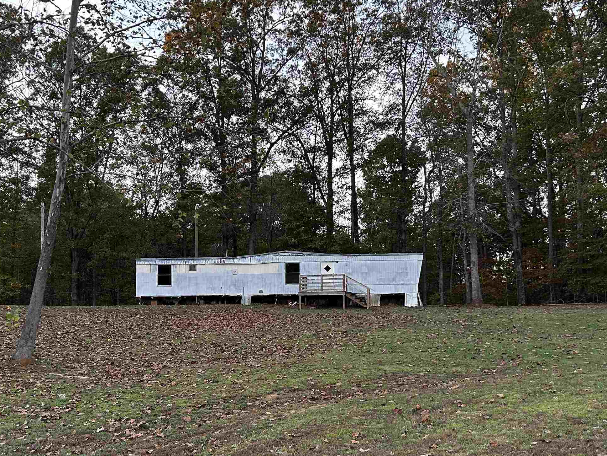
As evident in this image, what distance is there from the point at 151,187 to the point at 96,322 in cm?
839

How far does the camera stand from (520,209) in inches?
1288

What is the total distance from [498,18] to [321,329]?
19484mm

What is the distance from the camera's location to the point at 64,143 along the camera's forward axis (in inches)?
491

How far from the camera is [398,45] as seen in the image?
33.6m

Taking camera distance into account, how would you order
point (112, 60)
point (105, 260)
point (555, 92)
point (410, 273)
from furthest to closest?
point (105, 260) > point (555, 92) > point (410, 273) > point (112, 60)

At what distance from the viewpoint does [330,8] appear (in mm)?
33802

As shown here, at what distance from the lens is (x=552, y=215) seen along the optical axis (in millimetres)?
32361

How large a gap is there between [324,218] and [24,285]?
21005mm

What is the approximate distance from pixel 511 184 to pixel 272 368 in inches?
917

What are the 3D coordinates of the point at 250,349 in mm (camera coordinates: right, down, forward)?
(-1551, 3517, 14129)

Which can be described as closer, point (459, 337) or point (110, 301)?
point (459, 337)

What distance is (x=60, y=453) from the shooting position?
21.1 ft

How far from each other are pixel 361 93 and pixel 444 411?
30.0 m

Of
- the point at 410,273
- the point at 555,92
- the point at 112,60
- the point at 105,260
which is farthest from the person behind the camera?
the point at 105,260

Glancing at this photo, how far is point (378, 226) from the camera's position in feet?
123

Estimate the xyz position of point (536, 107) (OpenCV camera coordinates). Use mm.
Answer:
(13618, -6961, 31337)

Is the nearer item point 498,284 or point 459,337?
point 459,337

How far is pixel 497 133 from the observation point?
97.4 ft

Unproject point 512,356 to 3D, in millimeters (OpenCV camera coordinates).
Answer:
(5221, 3236, 12663)

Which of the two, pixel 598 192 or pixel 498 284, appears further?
pixel 498 284

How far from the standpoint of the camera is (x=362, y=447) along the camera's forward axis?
6.18 metres

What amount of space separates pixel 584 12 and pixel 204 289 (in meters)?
25.5
